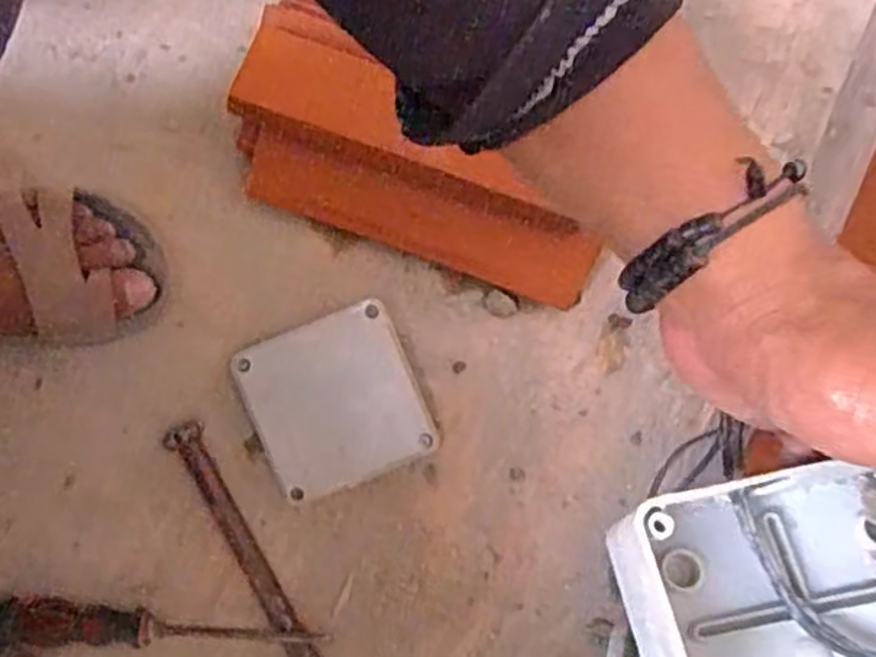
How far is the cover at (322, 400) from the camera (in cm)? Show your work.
Endpoints: (255, 437), (413, 370)
Real span ≈ 11.1 cm
Span in pixels = √((413 − 255)² + (437 − 370)²) = 172 px
Focal length ≈ 820 px
Depth = focal length × real span ÷ span in pixels = 820 × 11.1 ÷ 172 = 52.9 cm
